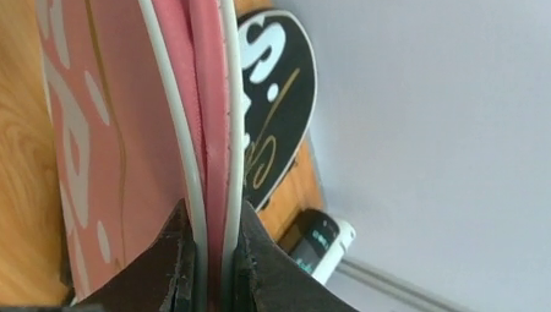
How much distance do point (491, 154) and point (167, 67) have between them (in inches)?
24.25

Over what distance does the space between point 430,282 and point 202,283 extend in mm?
932

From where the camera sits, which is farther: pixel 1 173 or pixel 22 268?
pixel 22 268

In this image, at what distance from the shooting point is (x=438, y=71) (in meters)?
0.61

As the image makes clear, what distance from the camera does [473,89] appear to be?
605 mm

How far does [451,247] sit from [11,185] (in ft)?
2.21

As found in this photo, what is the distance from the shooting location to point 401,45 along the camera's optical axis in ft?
2.01

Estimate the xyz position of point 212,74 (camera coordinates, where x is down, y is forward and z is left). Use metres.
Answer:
(-0.018, 0.118, 0.014)

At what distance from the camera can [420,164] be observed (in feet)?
2.46

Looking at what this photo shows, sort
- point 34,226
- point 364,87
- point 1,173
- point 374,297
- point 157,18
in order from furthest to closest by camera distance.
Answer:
point 374,297 → point 364,87 → point 34,226 → point 1,173 → point 157,18

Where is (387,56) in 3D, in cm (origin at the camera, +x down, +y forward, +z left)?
(-11.7, 63.6, -12.9)

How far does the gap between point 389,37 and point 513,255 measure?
0.39 metres

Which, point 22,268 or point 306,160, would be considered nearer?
point 22,268

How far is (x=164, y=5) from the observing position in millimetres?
117

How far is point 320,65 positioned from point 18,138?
415 millimetres

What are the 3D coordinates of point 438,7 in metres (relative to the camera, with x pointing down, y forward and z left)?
(-0.150, 0.550, -0.163)

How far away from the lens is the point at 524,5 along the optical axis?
503mm

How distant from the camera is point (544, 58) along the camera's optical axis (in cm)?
53.2

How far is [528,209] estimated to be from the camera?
0.70 meters

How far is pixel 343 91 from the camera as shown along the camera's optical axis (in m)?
0.72

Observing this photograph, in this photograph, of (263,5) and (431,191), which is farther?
(431,191)

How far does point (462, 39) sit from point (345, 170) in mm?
339

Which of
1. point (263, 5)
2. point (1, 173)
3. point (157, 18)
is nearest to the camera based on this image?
point (157, 18)
